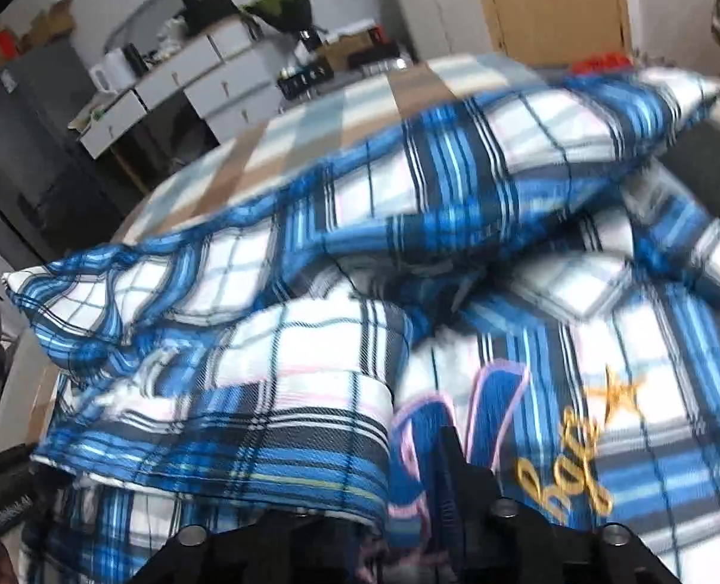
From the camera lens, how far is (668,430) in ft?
0.31

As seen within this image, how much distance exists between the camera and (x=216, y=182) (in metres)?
0.44

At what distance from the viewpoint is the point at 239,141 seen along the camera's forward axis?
19.82 inches

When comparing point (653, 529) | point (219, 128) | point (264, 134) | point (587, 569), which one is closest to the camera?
point (587, 569)

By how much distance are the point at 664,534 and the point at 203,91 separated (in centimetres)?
153.7

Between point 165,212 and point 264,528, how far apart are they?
48.2 centimetres

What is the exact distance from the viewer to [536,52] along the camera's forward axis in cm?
140.5

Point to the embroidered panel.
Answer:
(517, 446)

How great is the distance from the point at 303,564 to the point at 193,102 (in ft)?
4.93

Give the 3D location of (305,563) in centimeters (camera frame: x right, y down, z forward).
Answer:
(-1.3, 5.6, 6.1)

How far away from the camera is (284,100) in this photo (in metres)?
1.06

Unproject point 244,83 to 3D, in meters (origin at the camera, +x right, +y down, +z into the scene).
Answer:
(-0.440, -0.778, 1.158)

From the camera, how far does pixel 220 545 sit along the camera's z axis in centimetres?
6.2

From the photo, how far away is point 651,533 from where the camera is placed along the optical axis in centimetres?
7.4

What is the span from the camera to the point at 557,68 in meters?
1.39

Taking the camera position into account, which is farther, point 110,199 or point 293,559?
point 110,199

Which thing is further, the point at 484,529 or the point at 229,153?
the point at 229,153

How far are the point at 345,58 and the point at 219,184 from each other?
0.87 metres
